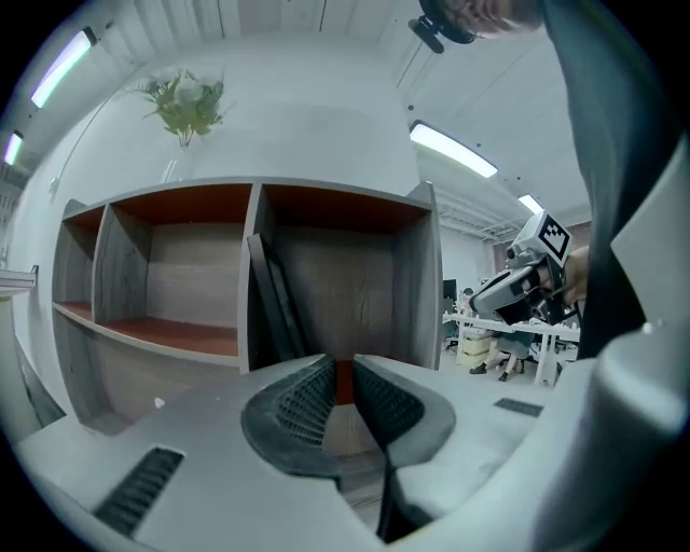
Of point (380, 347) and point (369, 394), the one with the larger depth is point (380, 347).
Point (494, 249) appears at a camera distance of three hundred seventy-four centimetres.
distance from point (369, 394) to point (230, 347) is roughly nineteen centimetres
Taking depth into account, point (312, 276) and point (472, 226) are four hundred forty-six centimetres apart.
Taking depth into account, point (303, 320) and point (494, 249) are five hundred seventy-one centimetres apart.
